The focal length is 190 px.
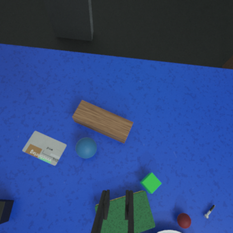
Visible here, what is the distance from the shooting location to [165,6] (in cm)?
192.1

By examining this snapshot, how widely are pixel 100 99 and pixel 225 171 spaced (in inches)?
14.79

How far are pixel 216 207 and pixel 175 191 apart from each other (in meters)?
0.10

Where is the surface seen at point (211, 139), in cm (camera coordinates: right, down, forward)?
(25.6, 6.2, 48.4)

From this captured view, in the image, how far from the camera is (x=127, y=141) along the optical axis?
18.53 inches

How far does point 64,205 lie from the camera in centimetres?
41.5

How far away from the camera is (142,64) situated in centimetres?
55.5

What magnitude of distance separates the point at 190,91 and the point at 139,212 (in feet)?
1.15

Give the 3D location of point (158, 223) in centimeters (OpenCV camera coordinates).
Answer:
(9.6, 23.8, 41.0)

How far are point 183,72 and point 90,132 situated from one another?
0.33m

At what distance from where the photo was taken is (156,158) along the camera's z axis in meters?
0.46

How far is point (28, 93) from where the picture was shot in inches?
19.74

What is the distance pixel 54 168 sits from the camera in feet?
1.45

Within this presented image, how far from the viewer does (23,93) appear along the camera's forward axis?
1.644 feet
